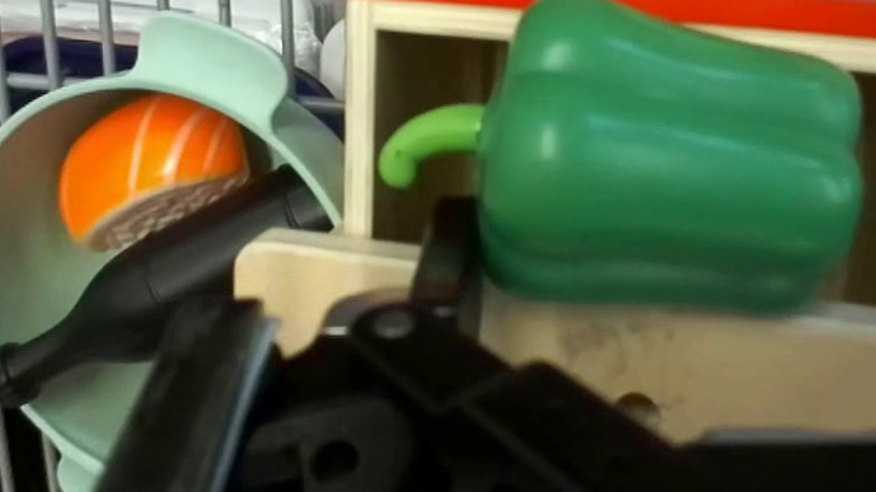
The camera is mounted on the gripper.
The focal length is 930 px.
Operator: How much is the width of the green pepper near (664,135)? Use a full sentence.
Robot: Edge to edge, the green pepper near (664,135) spans 4.5 cm.
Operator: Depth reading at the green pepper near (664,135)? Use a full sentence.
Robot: The z-distance from the camera to the green pepper near (664,135) is 13.5 cm.
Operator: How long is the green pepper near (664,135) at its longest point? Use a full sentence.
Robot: The actual length of the green pepper near (664,135) is close to 7.3 cm.
